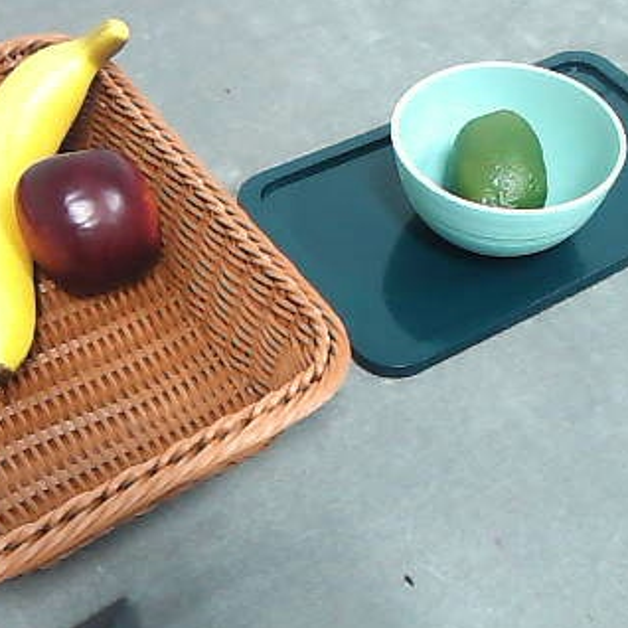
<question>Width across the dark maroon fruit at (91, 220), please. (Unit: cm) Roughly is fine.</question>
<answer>Somewhere near 6 cm.</answer>
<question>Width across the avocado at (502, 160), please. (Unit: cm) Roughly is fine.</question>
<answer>Somewhere near 5 cm.</answer>
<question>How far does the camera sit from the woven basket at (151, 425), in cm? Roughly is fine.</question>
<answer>That's 41 cm.</answer>
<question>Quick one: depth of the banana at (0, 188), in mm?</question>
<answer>Roughly 427 mm.</answer>
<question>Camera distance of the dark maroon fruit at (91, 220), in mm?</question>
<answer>It's roughly 406 mm from the lens.</answer>
